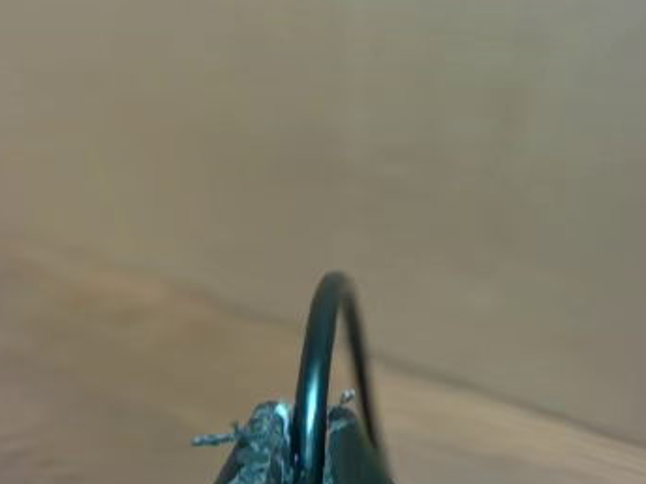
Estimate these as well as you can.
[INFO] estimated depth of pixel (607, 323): 20.5 inches
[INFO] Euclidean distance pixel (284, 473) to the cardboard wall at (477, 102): 17.8 inches
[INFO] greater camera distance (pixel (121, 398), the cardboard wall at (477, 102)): pixel (121, 398)
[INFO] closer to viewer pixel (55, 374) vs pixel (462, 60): pixel (462, 60)
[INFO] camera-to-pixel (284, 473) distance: 2.8 inches
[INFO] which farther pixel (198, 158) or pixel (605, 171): pixel (198, 158)
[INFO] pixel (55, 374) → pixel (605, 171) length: 22.4 inches
